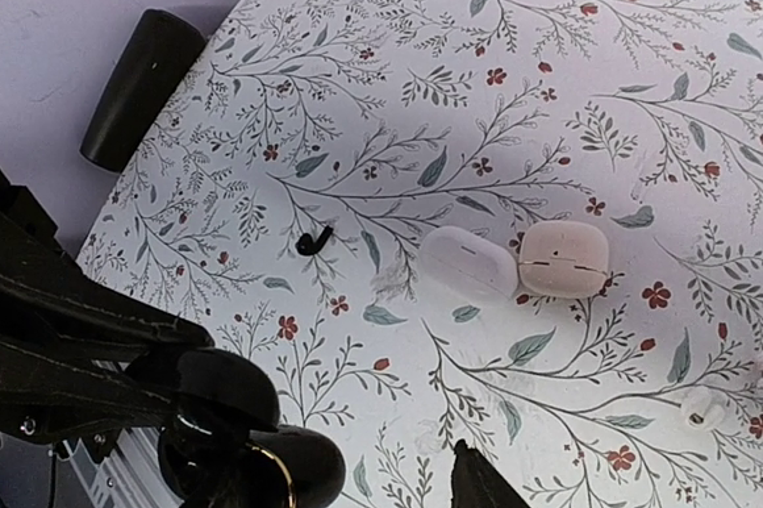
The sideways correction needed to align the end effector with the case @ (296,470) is 11 millimeters to the left.
